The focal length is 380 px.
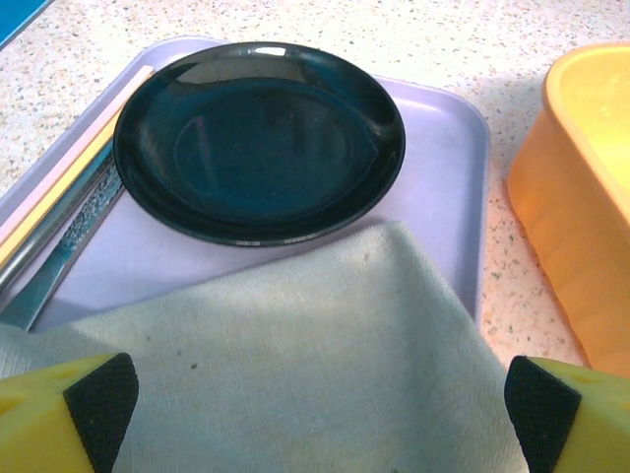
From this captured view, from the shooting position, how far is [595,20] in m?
0.326

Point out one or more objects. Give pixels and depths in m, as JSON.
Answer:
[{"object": "lavender tray", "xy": [443, 187], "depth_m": 0.209}, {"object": "black bowl", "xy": [257, 138], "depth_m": 0.207}, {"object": "pale cloth", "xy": [285, 355], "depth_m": 0.141}, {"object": "yellow-orange bin", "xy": [581, 227], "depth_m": 0.150}]

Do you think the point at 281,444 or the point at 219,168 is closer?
the point at 281,444

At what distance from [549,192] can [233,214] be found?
5.56 inches

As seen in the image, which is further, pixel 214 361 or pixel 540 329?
pixel 540 329

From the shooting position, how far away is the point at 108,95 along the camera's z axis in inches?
9.00

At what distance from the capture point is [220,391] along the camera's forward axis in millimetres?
134

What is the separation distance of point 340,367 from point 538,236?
118mm

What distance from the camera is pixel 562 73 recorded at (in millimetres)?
168

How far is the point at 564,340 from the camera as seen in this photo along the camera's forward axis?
0.168 meters

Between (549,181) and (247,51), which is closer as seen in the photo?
(549,181)

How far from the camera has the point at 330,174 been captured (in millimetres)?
194

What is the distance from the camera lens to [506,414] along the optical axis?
0.107 metres

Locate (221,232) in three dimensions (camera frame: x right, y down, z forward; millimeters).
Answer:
(-40, -2, 166)

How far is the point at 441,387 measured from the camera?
0.389 feet

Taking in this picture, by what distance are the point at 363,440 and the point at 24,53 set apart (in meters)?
0.319

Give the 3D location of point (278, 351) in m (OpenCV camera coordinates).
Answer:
(-0.014, 0.043, 0.142)

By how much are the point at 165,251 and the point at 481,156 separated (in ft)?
0.589
